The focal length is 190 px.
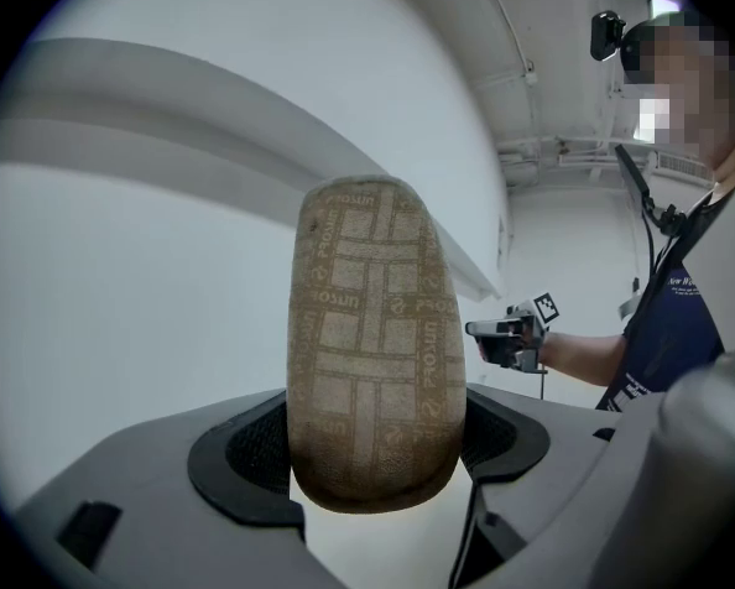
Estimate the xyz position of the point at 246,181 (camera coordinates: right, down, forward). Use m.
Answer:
(-0.295, -0.277, 0.372)

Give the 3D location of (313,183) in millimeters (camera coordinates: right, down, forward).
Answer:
(-159, -327, 497)

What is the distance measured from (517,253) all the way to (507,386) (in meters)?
1.84

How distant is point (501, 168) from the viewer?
6.127 feet

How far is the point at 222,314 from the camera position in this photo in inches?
14.72

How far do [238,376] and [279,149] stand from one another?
0.58 metres

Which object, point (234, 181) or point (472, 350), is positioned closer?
point (234, 181)

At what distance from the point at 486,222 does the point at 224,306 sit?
5.321 ft

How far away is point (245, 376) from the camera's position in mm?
416

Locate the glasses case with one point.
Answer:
(375, 340)

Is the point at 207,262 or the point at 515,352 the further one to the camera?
the point at 207,262

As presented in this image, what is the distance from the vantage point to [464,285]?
147.8 centimetres

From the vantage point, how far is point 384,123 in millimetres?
404

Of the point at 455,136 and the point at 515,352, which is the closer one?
the point at 515,352

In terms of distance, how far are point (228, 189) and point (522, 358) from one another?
0.72 meters

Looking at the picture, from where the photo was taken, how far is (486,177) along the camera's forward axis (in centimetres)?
123.5

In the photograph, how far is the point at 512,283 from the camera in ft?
7.15

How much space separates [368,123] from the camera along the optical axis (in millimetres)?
368
